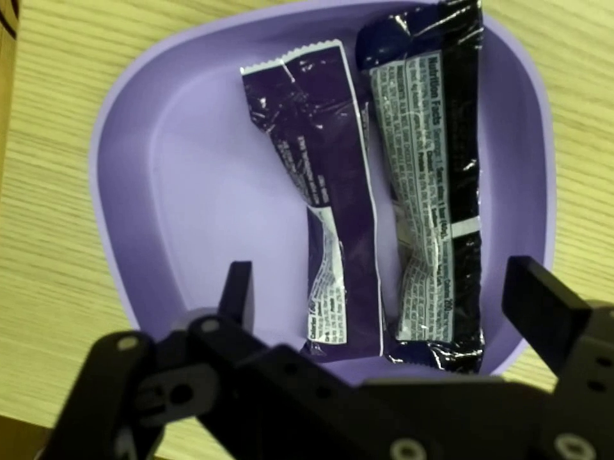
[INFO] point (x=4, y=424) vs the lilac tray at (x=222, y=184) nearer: The lilac tray at (x=222, y=184).
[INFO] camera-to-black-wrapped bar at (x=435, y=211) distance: 187 mm.
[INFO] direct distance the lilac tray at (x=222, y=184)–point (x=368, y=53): 87 mm.
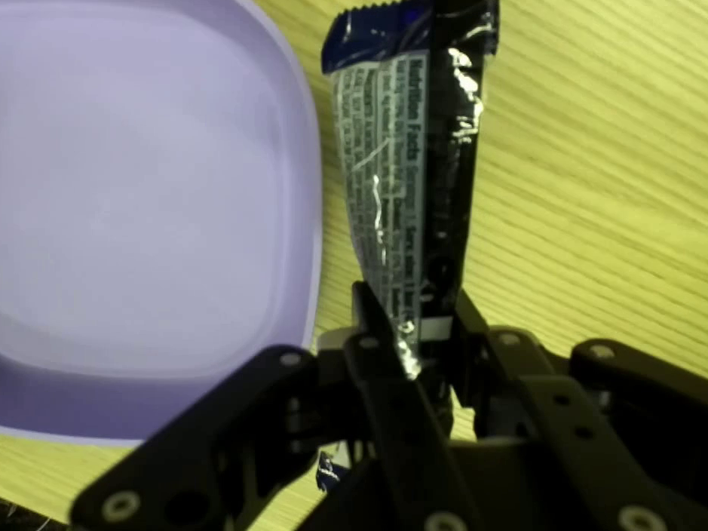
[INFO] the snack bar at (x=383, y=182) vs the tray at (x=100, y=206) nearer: The snack bar.
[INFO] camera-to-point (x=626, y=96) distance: 212 mm.
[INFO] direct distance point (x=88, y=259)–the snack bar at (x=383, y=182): 149 mm.
